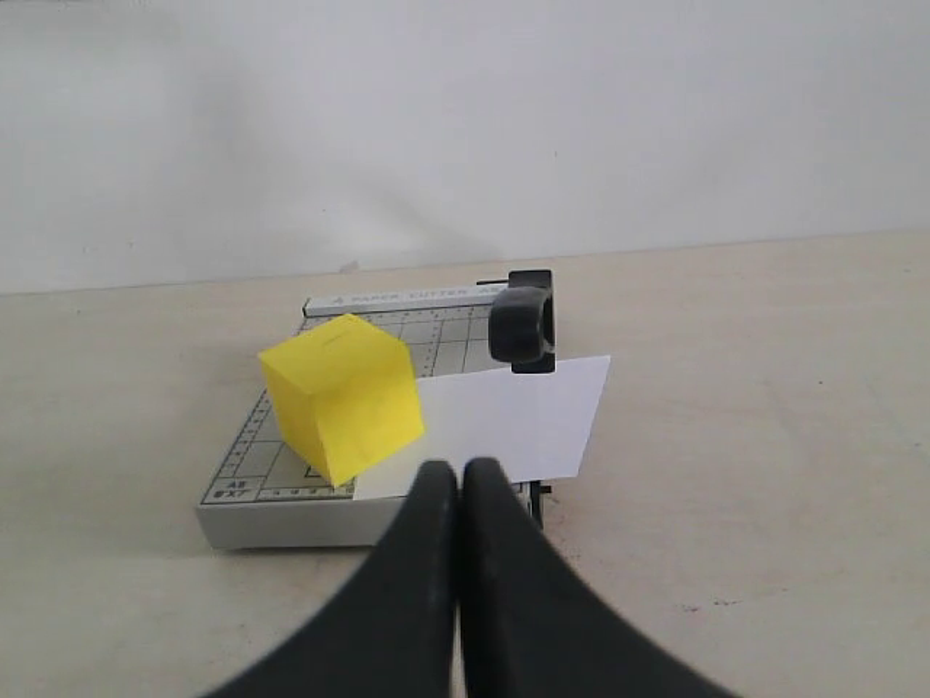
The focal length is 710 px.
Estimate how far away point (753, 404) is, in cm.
45.9
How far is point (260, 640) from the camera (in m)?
0.351
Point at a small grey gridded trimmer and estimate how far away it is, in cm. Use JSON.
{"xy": [266, 500], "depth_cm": 38.2}
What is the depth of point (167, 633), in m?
0.363
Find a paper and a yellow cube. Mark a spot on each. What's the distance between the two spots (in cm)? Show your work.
Paper: at (531, 422), depth: about 40.8 cm
Yellow cube: at (340, 378), depth: about 36.4 cm
Gap across the image: about 10.5 cm
Depth gap = 40.8 - 36.4 = 4.4 cm
Straight-line distance = sqrt(gap across the image^2 + depth gap^2) = sqrt(10.5^2 + 4.4^2) = 11.4 cm
